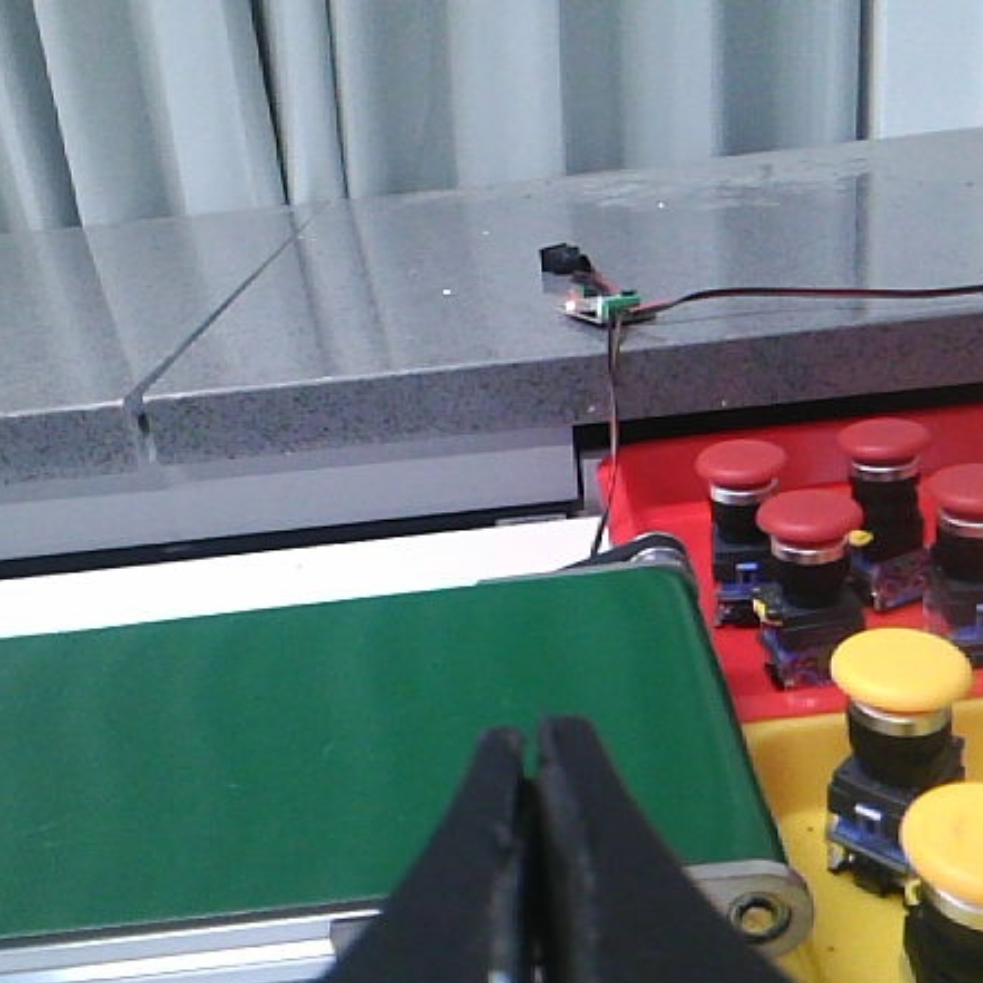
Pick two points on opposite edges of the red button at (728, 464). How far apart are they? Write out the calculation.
True span ~ 3.5 cm
Edges: (696, 464), (783, 464)
Span in pixels = 783 - 696 = 87 px
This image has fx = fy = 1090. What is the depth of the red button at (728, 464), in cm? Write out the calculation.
Depth = focal length * true span / span in pixels = 1090 * 3.5 / 87 = 43.9 cm
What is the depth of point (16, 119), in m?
1.124
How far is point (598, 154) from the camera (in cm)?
119.3
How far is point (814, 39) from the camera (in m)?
1.141
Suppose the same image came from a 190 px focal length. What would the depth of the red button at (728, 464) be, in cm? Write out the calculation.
Depth = focal length * true span / span in pixels = 190 * 3.5 / 87 = 7.6 cm
